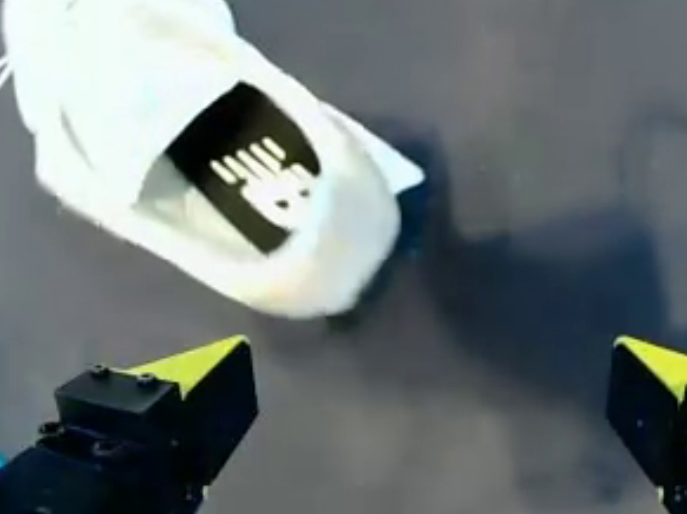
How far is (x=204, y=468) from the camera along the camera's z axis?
0.318ft

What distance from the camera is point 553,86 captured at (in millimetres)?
236

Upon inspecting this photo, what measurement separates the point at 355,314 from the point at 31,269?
23.3 cm

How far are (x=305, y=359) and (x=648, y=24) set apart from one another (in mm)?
272

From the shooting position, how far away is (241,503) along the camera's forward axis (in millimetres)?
295

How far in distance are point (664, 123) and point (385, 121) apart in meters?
0.157

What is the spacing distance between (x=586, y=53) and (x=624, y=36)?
2.7 centimetres

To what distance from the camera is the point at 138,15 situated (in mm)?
178

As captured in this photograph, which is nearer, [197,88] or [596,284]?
[197,88]

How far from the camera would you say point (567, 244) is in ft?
0.801

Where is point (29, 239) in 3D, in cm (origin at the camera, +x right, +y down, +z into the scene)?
(-22.5, 0.0, 30.7)

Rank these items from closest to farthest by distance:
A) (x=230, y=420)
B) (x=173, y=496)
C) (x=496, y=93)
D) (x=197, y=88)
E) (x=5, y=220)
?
1. (x=173, y=496)
2. (x=230, y=420)
3. (x=197, y=88)
4. (x=496, y=93)
5. (x=5, y=220)

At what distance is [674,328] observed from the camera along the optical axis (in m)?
0.238

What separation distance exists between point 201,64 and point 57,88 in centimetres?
7.1

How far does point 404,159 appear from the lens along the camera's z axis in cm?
25.4

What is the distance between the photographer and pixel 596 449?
9.95 inches

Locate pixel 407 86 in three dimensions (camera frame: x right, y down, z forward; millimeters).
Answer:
(33, -90, 250)

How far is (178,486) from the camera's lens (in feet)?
0.275

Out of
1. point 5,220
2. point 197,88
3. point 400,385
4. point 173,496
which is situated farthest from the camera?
point 5,220

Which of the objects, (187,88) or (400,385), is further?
(400,385)

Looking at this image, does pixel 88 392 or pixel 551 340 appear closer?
pixel 88 392

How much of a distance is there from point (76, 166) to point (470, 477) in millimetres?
257

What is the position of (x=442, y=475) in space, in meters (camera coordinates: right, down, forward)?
(0.052, 0.130, 0.269)
